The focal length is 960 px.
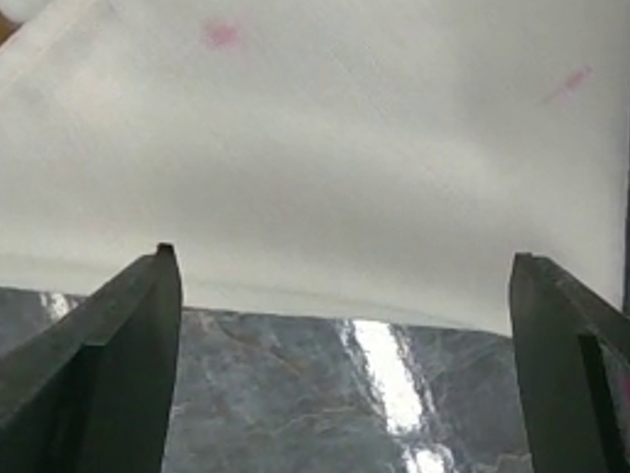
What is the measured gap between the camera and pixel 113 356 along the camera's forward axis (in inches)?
4.33

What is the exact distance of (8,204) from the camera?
273mm

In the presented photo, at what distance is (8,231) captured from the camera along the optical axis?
0.908 feet

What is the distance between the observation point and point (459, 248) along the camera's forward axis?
0.768 feet

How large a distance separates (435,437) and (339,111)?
90 mm

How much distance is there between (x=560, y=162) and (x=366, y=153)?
48 millimetres

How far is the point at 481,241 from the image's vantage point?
233 millimetres

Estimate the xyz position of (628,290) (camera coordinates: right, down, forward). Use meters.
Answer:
(0.076, 0.013, 0.231)

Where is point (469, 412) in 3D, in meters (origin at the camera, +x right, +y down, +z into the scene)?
(0.040, 0.045, 0.253)

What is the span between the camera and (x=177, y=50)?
9.78 inches

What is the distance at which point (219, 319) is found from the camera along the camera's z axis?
26.9 centimetres

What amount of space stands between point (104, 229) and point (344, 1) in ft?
0.305

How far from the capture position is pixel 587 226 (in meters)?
0.221

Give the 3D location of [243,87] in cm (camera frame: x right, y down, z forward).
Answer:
(-1.8, -3.9, 24.6)

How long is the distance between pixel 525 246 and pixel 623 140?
34mm

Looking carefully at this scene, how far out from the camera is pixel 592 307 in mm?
117

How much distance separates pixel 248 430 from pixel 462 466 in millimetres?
60

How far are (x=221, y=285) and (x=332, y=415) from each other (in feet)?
0.152
